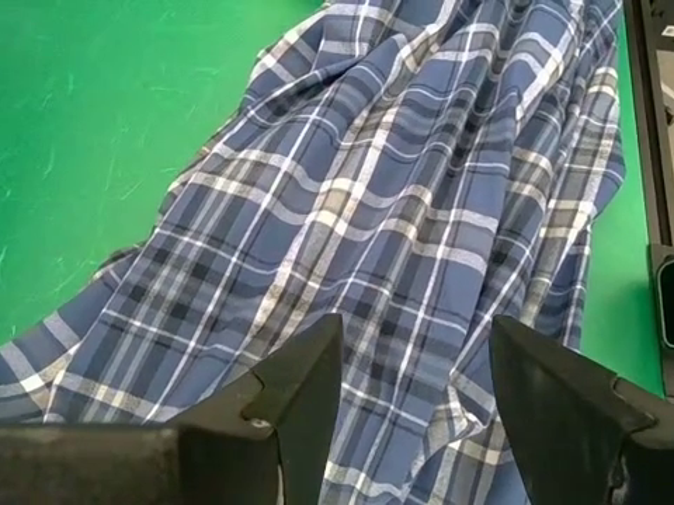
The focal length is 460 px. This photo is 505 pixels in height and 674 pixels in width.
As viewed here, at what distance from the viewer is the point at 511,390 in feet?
0.288

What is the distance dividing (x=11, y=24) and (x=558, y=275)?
0.366 meters

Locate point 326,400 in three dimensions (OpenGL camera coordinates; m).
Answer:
(-0.002, -0.028, -0.086)

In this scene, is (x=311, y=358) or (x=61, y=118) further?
(x=61, y=118)

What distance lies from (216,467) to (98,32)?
0.337 metres

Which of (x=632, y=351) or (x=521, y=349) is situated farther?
(x=632, y=351)

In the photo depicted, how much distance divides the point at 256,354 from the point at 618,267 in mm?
194

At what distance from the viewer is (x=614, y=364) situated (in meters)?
0.217

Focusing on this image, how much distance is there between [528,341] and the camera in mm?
86

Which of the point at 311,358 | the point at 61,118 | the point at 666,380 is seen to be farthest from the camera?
the point at 61,118

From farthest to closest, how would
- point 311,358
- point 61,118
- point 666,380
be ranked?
point 61,118
point 666,380
point 311,358

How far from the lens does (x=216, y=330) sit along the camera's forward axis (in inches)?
8.37

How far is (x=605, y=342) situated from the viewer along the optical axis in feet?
0.724

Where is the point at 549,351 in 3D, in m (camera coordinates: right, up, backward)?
(0.039, -0.018, -0.081)

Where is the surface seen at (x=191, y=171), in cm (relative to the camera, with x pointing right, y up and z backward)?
(-7.8, 4.3, -24.9)

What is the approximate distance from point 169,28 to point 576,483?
1.087ft

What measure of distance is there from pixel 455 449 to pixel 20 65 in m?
0.334

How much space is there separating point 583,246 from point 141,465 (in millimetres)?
237

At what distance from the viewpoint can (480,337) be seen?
19.7cm

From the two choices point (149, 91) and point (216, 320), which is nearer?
point (216, 320)

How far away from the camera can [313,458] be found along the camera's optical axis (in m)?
0.079

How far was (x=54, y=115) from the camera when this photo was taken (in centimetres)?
27.5

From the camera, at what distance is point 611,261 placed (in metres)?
0.237
